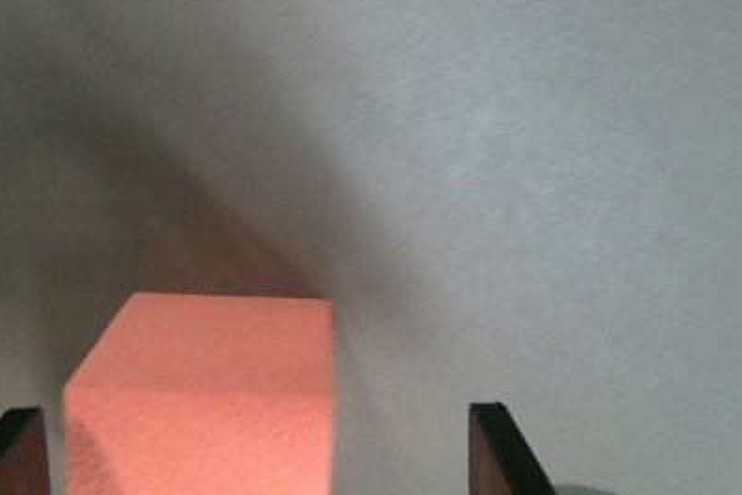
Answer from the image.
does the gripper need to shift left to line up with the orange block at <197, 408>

Yes

